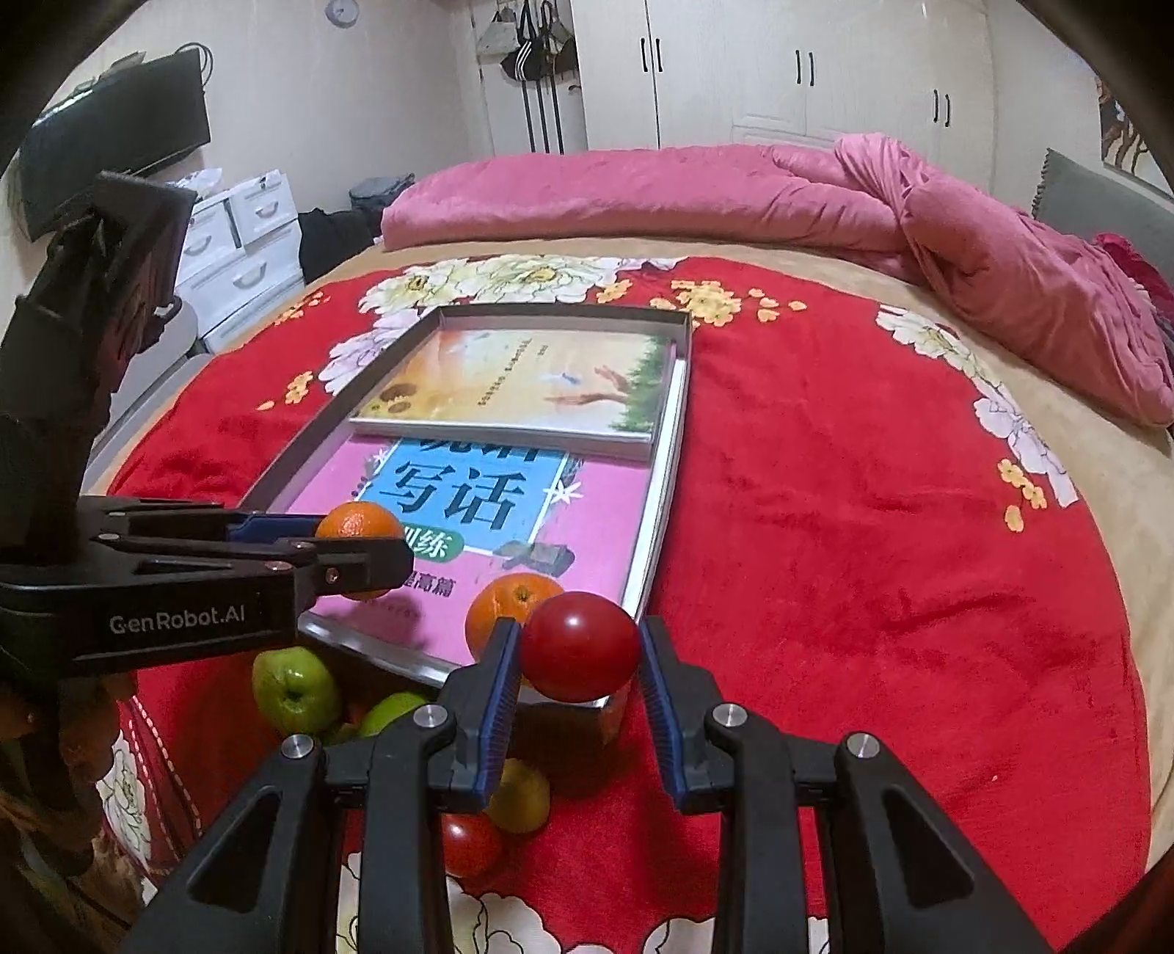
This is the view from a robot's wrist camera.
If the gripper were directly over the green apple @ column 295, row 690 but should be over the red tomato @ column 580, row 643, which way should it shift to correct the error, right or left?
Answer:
Right
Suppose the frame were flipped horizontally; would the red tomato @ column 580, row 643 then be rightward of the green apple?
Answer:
No
